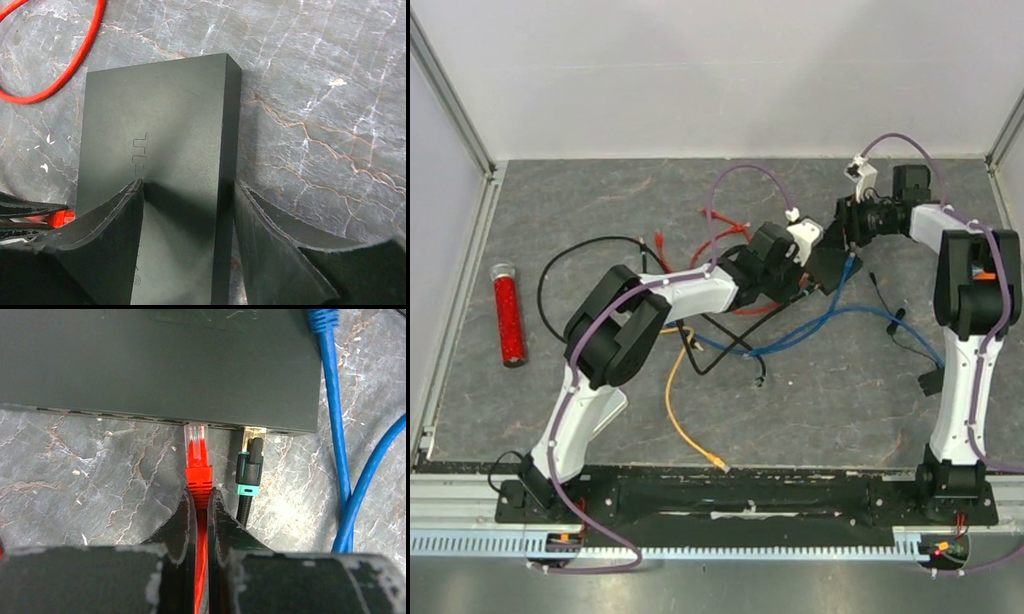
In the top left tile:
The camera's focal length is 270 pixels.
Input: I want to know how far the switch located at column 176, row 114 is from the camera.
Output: 144 millimeters
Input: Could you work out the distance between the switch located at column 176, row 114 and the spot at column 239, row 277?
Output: 95 millimeters
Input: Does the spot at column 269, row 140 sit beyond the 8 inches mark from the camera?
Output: no
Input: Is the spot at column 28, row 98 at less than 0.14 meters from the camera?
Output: no
